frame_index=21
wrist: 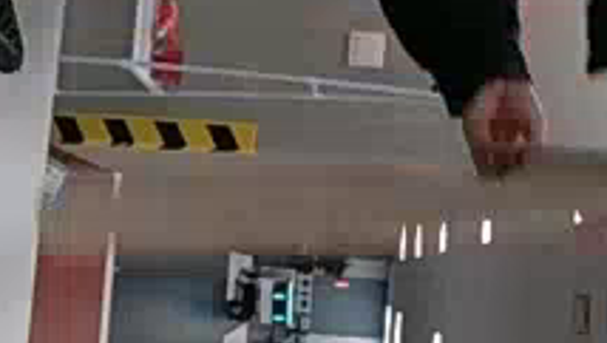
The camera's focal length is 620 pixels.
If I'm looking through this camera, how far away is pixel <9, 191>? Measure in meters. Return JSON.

{"answer_m": 0.52}

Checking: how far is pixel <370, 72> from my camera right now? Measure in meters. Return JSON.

{"answer_m": 2.16}

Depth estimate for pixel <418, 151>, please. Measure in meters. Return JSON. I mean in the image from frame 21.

{"answer_m": 2.09}

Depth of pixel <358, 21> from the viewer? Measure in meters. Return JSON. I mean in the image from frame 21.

{"answer_m": 2.18}

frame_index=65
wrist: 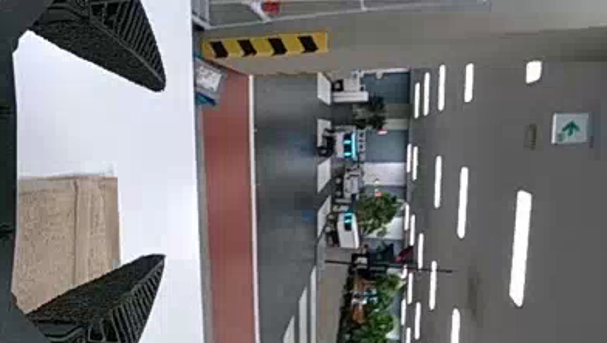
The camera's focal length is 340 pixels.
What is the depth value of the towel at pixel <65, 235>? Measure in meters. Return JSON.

{"answer_m": 0.29}

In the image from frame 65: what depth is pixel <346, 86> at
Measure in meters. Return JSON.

{"answer_m": 8.71}

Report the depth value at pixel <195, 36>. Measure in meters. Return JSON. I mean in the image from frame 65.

{"answer_m": 2.04}

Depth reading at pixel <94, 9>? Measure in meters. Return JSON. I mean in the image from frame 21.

{"answer_m": 2.21}

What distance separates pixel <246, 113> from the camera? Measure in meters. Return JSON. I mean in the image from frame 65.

{"answer_m": 2.98}

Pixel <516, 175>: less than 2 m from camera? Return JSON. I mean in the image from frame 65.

{"answer": false}

